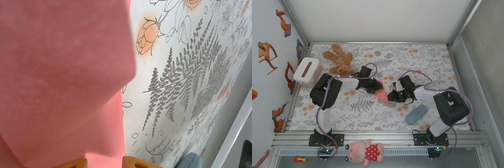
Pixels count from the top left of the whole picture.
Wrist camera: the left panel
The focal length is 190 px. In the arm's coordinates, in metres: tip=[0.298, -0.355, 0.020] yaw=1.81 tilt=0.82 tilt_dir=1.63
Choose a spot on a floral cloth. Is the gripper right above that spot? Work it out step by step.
Floral cloth: pixel (179, 92)
Going straight down, the gripper lands at: (94, 158)
Gap right in the picture ≈ 0.110 m
Gap up in the picture ≈ -0.010 m (as if seen from straight overhead; perspective puts the point's pixel above the landing spot)
Picture right, in the arm's axes = (cos(yaw), sin(yaw)) = (cos(1.81), sin(1.81)) = (-0.237, 0.972)
Picture up, in the arm's axes = (-sin(yaw), cos(yaw)) = (-0.972, -0.237)
Move = gap right × picture right + gap up × picture up = 0.110 × (-0.237, 0.972) + (-0.010) × (-0.972, -0.237) = (-0.016, 0.109) m
Goal = tip + move = (0.298, -0.355) + (-0.016, 0.109) = (0.282, -0.246) m
Distance to move = √((-0.016)² + 0.109²) = 0.110 m
Lined up (within 0.02 m)? 0.110 ≥ 0.02, so no
